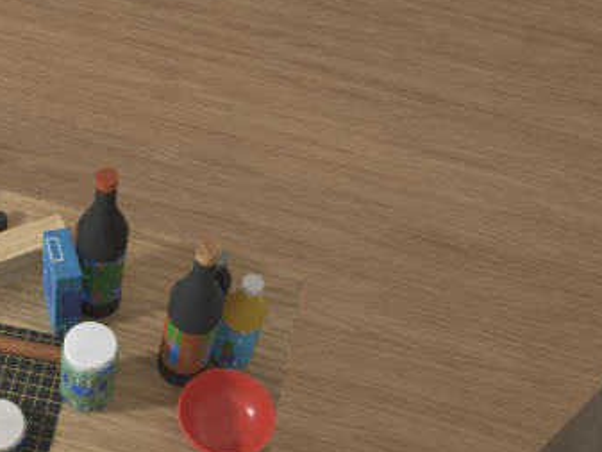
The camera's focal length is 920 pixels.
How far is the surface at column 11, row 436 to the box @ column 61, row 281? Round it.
~0.2m
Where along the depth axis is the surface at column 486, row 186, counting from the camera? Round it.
~2.7m
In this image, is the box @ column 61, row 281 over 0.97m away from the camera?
Yep
